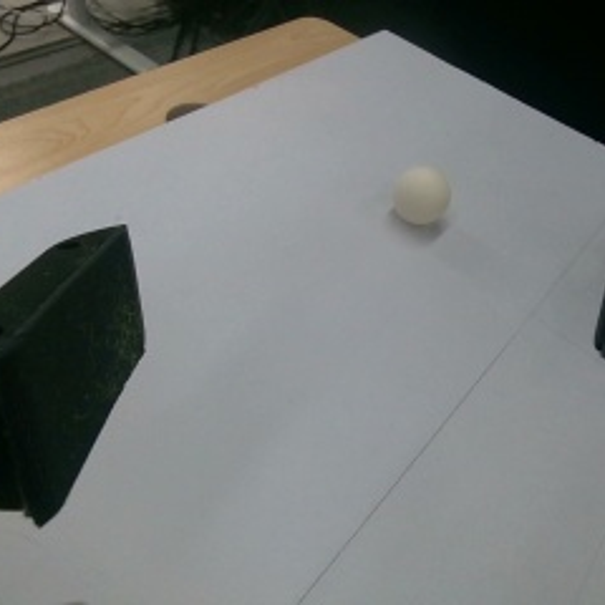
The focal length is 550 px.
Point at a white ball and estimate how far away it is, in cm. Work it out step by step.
Position in the image: (422, 187)
Edges: (422, 167), (422, 225)
Apparent span = 225 - 167 = 58 px
True span ~ 3.9 cm
Depth = focal length * true span / apparent span = 550 * 3.9 / 58 = 37.0 cm
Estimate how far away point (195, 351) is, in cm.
29.3
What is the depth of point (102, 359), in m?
0.086
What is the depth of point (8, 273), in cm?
30.7
